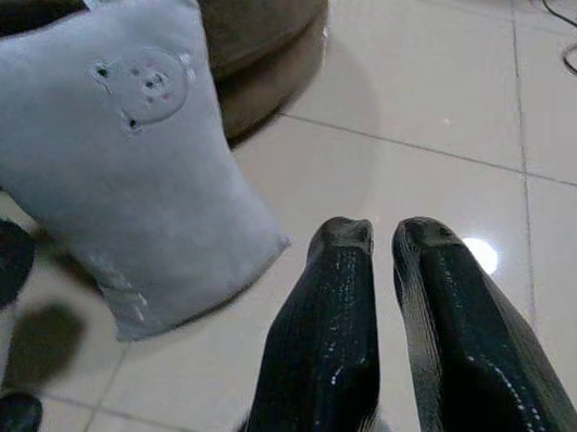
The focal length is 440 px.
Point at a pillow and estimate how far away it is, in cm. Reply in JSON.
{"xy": [116, 160], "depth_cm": 44.3}
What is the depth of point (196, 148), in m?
0.494
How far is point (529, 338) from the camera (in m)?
0.064
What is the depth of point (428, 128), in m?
0.900
